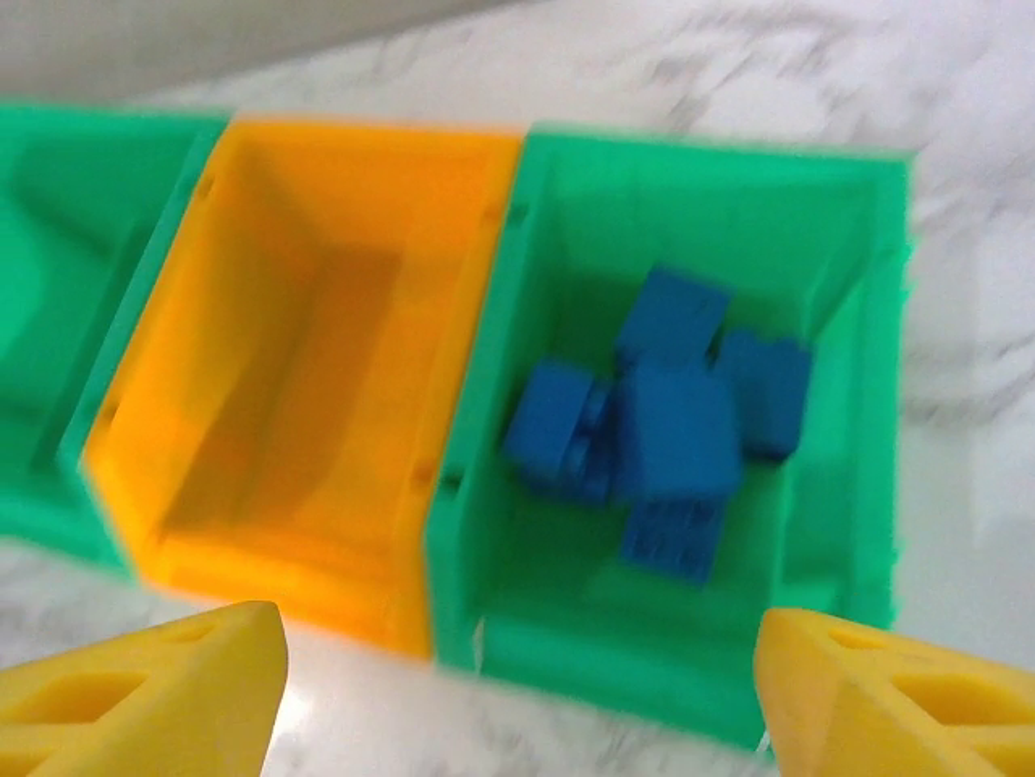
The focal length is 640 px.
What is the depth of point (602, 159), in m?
0.21
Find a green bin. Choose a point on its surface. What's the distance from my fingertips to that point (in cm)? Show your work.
Where the fingertips would meet: at (521, 639), depth: about 9.3 cm
Green bin: at (712, 175), depth: about 20.1 cm
Forward = object depth - fingertip depth = 20.1 - 9.3 = 10.8 cm
Right of the fingertips: about 6.1 cm
Down from the fingertips: about -10.5 cm
Straight-line distance = sqrt(forward^2 + right^2 + down^2) = sqrt(10.8^2 + 6.1^2 + (-10.5)^2) = 16.3 cm
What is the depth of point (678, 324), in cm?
23.2
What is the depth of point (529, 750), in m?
0.23
